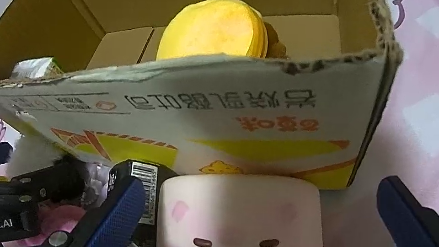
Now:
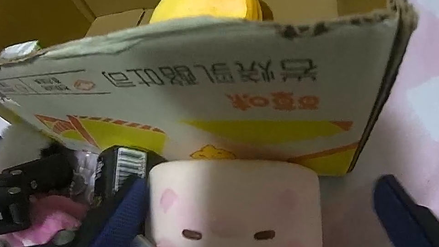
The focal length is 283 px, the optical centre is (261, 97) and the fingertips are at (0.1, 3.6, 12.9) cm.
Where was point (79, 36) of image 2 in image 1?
[99, 60]
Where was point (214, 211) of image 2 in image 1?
[223, 222]
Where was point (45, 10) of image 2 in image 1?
[56, 26]
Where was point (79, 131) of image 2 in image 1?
[94, 145]
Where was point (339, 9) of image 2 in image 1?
[341, 29]
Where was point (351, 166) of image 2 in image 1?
[350, 180]
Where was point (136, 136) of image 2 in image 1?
[150, 151]
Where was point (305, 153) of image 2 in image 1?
[306, 169]
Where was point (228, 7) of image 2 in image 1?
[235, 30]
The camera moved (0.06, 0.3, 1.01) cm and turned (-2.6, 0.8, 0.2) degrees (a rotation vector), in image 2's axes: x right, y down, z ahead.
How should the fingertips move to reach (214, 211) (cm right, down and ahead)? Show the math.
Match in image 1: (223, 222)
Lens distortion: too large to triangulate
Depth: about 9.3 cm
Right of the camera: about -1.6 cm
Down from the camera: about 4.0 cm
From the fingertips = (right, down, depth) - fingertips = (-1.6, 4.0, 9.3) - (0.1, 3.6, 12.9) = (-1.7, 0.4, -3.6) cm
Between the fingers? maybe
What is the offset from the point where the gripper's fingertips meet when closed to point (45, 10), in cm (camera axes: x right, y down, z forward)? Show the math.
Match in image 1: (56, 26)
Lens distortion: too large to triangulate
Depth: about 18.5 cm
Right of the camera: about -18.9 cm
Down from the camera: about -7.6 cm
From the fingertips = (right, down, depth) - fingertips = (-18.9, -7.6, 18.5) - (0.1, 3.6, 12.9) = (-19.0, -11.2, 5.6) cm
Between the fingers? no
